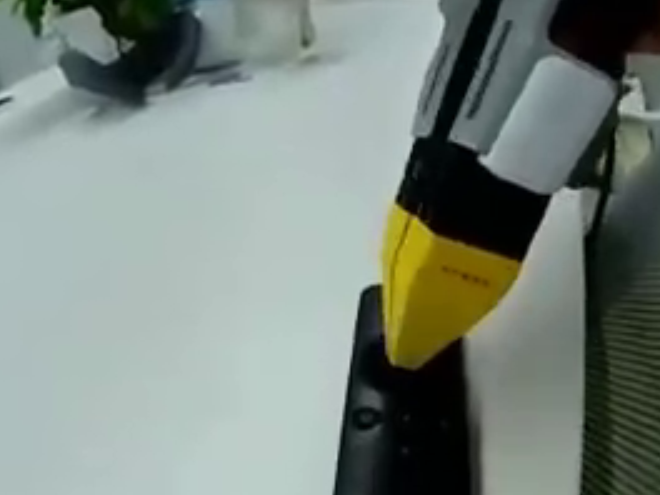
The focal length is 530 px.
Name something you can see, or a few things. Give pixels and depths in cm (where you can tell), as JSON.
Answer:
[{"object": "pot", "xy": [133, 63], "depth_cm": 58.8}, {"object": "clear jar", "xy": [273, 8]}]

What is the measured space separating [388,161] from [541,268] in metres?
0.148

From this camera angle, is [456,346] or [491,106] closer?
[491,106]

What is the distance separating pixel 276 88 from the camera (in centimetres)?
52.3

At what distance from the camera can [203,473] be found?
0.523 feet

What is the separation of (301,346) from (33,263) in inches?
7.69

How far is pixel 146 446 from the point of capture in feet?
0.560

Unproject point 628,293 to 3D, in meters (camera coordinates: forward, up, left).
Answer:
(0.207, -0.017, -0.131)

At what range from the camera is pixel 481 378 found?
177mm

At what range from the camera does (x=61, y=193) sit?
0.375 meters

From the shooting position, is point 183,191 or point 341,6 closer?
point 183,191

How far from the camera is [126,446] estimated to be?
0.172 m

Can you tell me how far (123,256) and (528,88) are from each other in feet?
0.783

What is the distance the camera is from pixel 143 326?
0.227 meters

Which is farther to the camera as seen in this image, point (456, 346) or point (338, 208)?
point (338, 208)

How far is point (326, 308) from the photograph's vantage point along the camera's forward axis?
224 mm

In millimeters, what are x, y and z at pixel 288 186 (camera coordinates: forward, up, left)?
(327, 38, 26)

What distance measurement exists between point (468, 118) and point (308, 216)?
0.179 metres
